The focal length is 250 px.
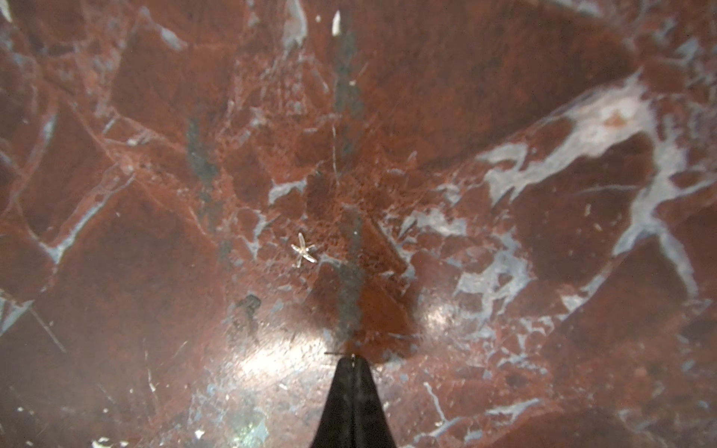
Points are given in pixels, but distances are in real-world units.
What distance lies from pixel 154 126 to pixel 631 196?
0.159m

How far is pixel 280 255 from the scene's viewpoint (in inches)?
3.63

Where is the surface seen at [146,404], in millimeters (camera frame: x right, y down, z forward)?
(-89, 73, 110)

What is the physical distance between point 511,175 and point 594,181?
27mm

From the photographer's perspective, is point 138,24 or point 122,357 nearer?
point 138,24

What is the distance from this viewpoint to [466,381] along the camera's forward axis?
0.101m

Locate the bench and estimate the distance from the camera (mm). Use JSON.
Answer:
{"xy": [504, 97], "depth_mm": 78}

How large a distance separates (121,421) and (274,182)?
0.412ft

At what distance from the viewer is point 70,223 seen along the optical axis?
93 mm

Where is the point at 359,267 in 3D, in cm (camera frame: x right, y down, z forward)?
(0.3, 1.4, 9.2)

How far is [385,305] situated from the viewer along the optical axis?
0.095m

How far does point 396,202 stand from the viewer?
0.086 metres

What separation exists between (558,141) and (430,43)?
0.050m

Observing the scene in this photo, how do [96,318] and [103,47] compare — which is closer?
[103,47]

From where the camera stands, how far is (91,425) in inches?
4.51

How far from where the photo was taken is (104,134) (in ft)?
0.279

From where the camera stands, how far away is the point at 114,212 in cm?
9.1
